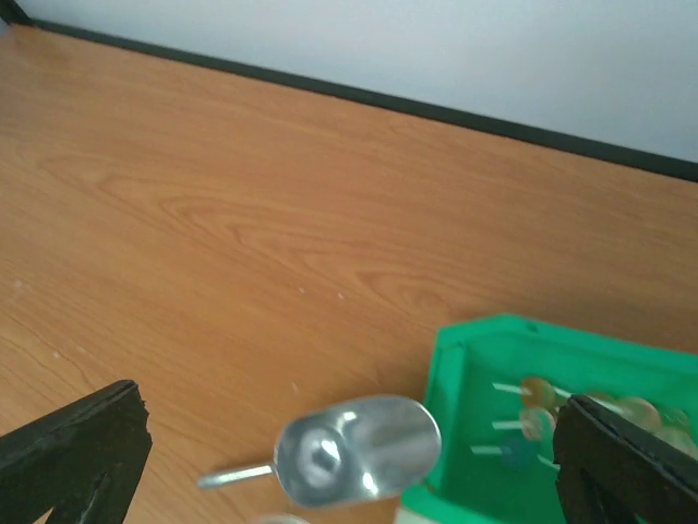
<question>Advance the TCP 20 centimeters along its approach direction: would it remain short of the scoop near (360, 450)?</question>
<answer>No</answer>
